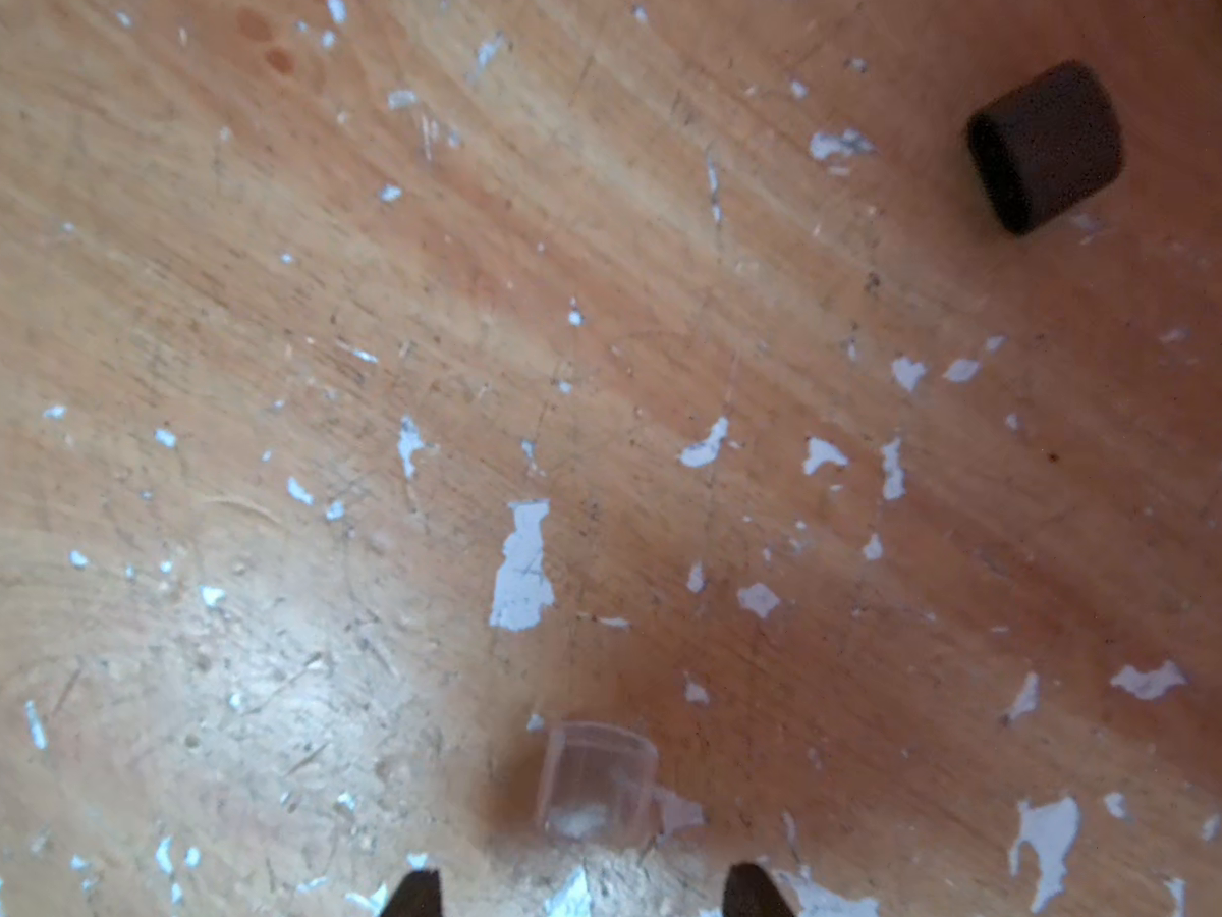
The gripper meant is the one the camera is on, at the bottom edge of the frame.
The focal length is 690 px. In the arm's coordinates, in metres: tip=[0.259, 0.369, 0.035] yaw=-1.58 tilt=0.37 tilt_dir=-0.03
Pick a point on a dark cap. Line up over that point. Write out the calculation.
Dark cap: pixel (1042, 146)
Spot straight below the gripper: (592, 833)
Gap right in the picture: about 0.060 m
Gap up in the picture: about 0.098 m
Picture right, in the arm's axes = (cos(yaw), sin(yaw)) = (cos(-1.58), sin(-1.58)) = (-0.009, -1.000)
Picture up, in the arm's axes = (-sin(yaw), cos(yaw)) = (1.000, -0.009)
Move = gap right * picture right + gap up * picture up = 0.060 * (-0.009, -1.000) + 0.098 * (1.000, -0.009) = (0.097, -0.061) m
Target = tip + move = (0.259, 0.369) + (0.097, -0.061) = (0.356, 0.308) m
Length of the move = sqrt(0.097^2 + (-0.061)^2) = 0.115 m
Lined up to begin with (within 0.02 m)? 0.115 >= 0.02, so no
